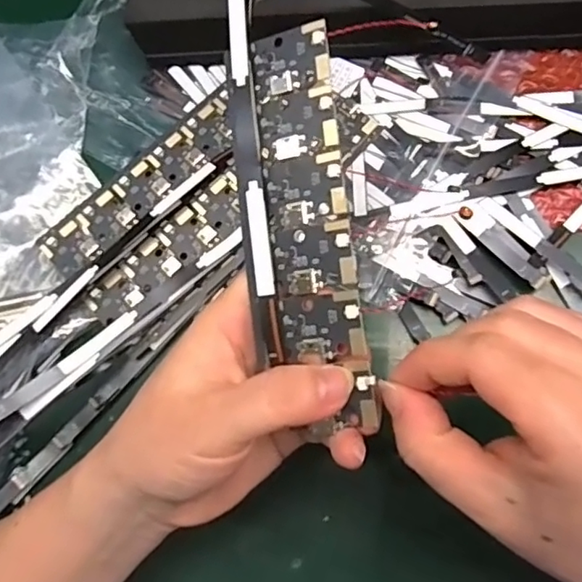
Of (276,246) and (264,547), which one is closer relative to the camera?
(276,246)

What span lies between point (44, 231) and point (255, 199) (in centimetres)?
14.9

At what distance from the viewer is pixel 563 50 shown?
274 millimetres

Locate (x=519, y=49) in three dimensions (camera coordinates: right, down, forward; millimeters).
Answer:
(119, -126, 275)

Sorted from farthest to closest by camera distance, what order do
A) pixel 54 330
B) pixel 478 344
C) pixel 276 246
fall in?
pixel 54 330 → pixel 276 246 → pixel 478 344

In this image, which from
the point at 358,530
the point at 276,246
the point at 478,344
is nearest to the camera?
the point at 478,344

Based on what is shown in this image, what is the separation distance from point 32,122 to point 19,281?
0.084 meters

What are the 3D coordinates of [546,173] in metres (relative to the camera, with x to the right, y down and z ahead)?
(0.123, -0.056, 0.257)

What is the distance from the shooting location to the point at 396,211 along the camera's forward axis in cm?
26.7

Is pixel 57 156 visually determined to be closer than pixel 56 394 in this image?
No

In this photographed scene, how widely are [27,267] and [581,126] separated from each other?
280mm

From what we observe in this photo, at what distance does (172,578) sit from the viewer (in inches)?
9.89

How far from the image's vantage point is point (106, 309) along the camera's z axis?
11.08 inches

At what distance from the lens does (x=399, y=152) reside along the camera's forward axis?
0.274m

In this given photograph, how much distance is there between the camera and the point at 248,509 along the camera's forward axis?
258 millimetres

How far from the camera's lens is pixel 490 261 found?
0.252 m

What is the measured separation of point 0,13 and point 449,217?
0.892 feet

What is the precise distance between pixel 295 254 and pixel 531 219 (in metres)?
0.133

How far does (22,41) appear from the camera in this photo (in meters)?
0.318

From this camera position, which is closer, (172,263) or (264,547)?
(264,547)

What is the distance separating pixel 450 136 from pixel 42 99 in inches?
8.35

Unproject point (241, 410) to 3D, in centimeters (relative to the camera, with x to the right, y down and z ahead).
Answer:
(-1.3, 3.4, 17.2)

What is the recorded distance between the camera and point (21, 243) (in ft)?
0.959
